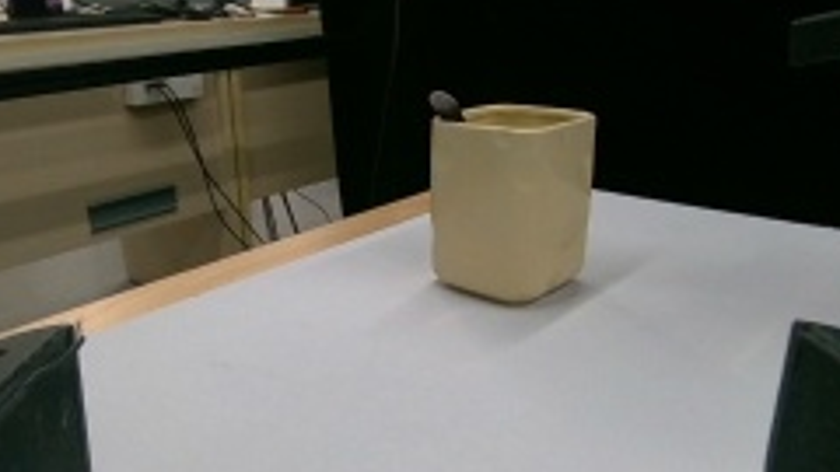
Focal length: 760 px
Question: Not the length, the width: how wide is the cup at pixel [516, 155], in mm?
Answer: 97 mm.

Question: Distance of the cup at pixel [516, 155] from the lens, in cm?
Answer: 43.1 cm.

